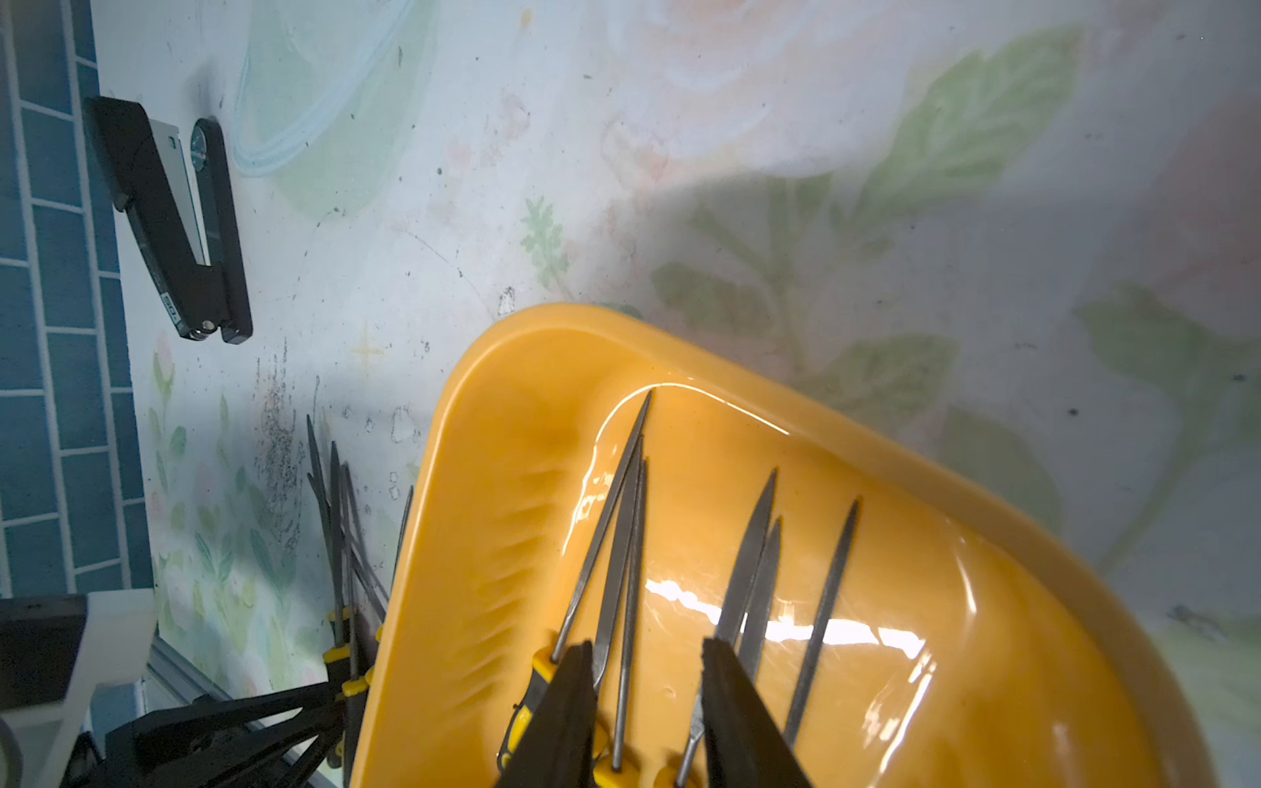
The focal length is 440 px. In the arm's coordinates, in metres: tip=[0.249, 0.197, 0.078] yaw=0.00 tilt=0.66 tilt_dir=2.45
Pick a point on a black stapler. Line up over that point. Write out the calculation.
Black stapler: at (199, 277)
Spot straight below the gripper: (734, 555)
Offset right in the picture ≈ -0.373 m
Offset up in the picture ≈ 0.118 m
Picture right, in the arm's axes = (cos(yaw), sin(yaw)) = (cos(0.00), sin(0.00)) = (1.000, 0.000)
Picture up, in the arm's axes = (-sin(yaw), cos(yaw)) = (0.000, 1.000)
Move = offset right · picture right + offset up · picture up = -0.373 · (1.000, 0.000) + 0.118 · (0.000, 1.000) = (-0.373, 0.118) m
New position = tip + move = (0.249, 0.197) + (-0.373, 0.118) = (-0.124, 0.315) m
Length of the move = √((-0.373)² + 0.118²) = 0.391 m
Already lined up (within 0.02 m)? 0.391 ≥ 0.02, so no
